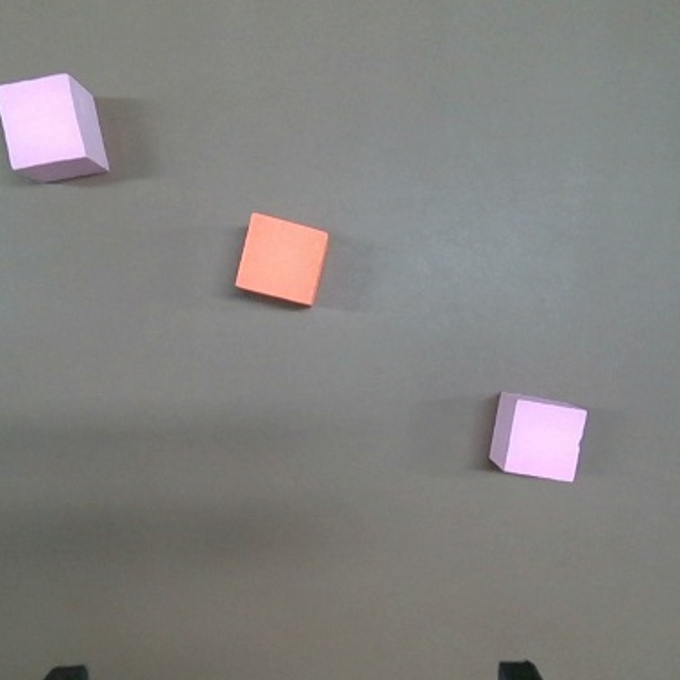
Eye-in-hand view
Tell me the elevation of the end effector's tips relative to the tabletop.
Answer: Approx. 466 millimetres
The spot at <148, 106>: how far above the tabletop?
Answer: Approx. 0 millimetres
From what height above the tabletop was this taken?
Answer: Approx. 620 millimetres
